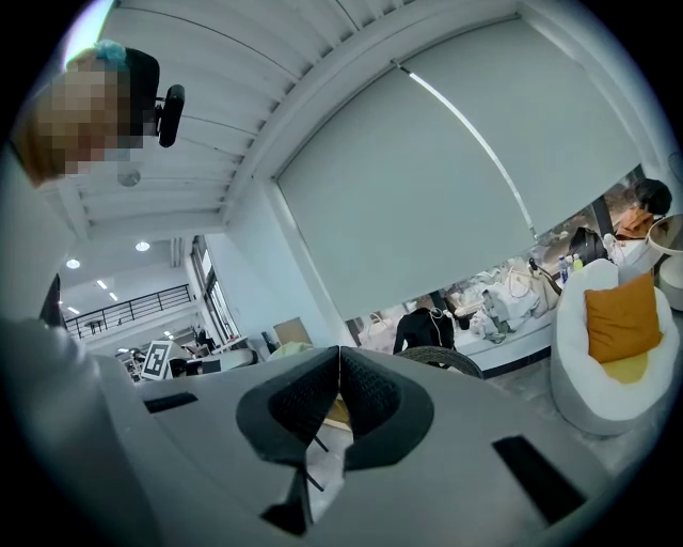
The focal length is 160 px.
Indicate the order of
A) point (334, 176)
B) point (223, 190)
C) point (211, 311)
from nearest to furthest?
point (334, 176)
point (223, 190)
point (211, 311)

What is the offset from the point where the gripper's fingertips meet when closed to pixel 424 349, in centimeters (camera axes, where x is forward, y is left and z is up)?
(59.5, -41.2, -33.9)

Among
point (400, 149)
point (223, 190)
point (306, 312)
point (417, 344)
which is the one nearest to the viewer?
point (417, 344)

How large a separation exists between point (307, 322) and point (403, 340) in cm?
99.2

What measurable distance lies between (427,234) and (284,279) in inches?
54.13

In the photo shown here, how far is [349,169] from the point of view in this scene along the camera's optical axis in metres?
1.221

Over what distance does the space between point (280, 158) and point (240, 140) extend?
481 millimetres

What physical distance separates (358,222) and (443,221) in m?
0.648

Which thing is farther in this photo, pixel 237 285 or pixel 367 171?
pixel 237 285

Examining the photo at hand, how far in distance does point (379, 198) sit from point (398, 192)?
15.1 cm

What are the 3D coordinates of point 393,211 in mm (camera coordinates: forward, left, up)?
(1129, -378, 444)

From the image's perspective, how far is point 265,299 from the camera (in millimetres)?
1932

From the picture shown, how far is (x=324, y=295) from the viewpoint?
1563 mm

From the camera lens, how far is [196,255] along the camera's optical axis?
15.113ft

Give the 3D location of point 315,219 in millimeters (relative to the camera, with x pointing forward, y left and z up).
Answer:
(1505, 261, 495)

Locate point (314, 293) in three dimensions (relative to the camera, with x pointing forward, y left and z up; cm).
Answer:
(148.5, 26.3, -21.1)

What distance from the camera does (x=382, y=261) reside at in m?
1.256

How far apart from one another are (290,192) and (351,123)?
915mm

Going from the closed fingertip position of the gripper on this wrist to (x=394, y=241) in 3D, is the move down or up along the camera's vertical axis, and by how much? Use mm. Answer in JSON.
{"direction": "up", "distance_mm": 271}

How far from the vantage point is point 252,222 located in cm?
173.6

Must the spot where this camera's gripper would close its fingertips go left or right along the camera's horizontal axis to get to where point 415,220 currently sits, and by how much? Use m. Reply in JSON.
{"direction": "right", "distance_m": 0.528}

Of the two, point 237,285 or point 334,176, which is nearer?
point 334,176

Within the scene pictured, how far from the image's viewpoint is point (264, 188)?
154.3 centimetres

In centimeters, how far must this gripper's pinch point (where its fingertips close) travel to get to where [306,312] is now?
153.1

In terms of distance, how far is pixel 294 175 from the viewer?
1531mm

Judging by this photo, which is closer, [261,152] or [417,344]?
[417,344]

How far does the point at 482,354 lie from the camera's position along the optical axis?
803 mm
